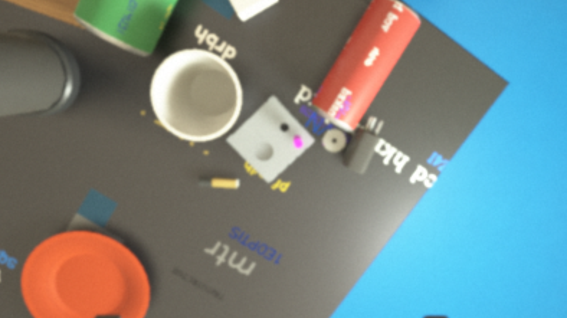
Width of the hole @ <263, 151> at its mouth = 0.8 in
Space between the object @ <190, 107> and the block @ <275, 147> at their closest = 0.6 in
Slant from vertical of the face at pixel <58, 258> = 68°
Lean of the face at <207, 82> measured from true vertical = 90°
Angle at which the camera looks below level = 79°
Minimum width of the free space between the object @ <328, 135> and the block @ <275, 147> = 0.4 in
